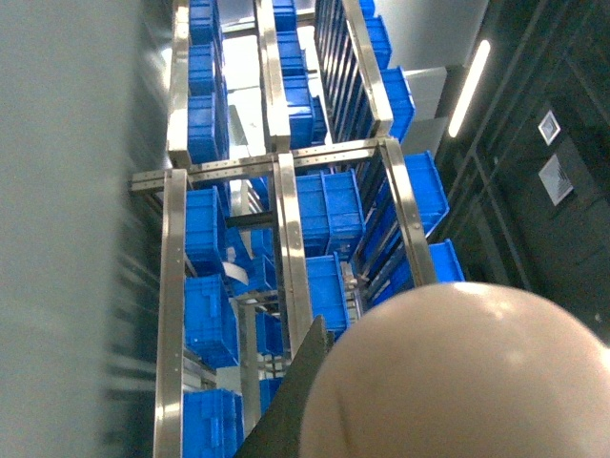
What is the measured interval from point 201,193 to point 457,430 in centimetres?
197.7

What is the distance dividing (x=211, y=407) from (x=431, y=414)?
5.517 ft

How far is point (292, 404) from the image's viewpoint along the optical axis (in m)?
0.086

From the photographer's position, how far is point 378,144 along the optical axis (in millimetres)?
2042

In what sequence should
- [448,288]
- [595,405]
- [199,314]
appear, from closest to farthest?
[595,405] < [448,288] < [199,314]

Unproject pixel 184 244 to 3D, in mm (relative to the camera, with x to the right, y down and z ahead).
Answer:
(-602, 25, 1766)

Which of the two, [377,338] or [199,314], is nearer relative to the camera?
[377,338]

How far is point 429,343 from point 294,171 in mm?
1881

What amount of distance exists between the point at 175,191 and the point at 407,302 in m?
1.959

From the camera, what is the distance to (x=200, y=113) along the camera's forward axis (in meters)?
2.138

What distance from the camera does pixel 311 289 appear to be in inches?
66.20

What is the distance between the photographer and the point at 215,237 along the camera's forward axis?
71.35 inches

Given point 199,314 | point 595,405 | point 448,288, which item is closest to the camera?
point 595,405

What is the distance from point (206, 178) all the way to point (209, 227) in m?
0.353

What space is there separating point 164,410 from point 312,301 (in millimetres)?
714

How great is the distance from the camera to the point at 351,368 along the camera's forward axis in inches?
3.01

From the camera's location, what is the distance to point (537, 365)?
65 millimetres

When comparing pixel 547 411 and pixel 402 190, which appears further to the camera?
pixel 402 190

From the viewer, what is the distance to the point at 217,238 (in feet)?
6.073

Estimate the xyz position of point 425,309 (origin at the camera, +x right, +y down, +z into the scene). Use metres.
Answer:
(0.022, 0.014, 0.077)

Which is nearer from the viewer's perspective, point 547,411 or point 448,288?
point 547,411

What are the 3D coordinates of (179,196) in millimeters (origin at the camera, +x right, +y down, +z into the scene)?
(-665, -214, 1880)

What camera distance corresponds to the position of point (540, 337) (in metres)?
0.068
